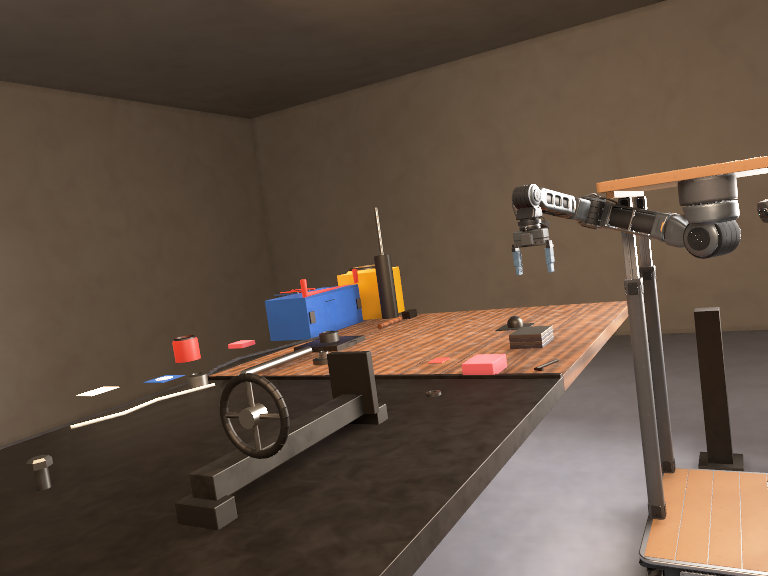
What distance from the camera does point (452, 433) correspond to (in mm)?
1403

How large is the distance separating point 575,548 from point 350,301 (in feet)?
5.768

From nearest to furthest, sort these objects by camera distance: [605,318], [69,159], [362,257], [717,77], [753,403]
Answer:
[605,318] → [753,403] → [717,77] → [69,159] → [362,257]

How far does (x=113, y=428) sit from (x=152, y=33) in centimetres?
372.7

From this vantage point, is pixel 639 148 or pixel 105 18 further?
pixel 639 148

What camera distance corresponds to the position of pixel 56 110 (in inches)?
221.38

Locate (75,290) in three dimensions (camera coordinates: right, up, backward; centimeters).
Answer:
(-282.7, -2.3, -564.6)

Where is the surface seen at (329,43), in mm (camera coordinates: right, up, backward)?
(-478, 2143, -5399)

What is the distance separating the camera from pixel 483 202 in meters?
6.536

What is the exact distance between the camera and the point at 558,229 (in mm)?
6191

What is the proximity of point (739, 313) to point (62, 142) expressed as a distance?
20.754 ft

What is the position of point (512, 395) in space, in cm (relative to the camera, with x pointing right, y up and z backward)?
(34.3, -28.7, -164.4)

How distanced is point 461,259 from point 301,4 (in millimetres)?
3215

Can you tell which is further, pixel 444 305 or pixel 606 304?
pixel 444 305

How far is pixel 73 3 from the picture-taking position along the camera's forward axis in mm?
3950

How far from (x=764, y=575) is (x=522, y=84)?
526.2 cm

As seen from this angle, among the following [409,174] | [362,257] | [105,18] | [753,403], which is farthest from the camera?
[362,257]

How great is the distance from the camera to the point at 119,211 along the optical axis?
20.067 ft

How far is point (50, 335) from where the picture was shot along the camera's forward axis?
17.748 ft

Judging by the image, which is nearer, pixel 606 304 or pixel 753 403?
pixel 606 304

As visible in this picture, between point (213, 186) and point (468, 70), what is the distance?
3191 mm

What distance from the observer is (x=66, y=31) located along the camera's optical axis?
172.25 inches

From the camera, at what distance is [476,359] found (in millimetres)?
1931
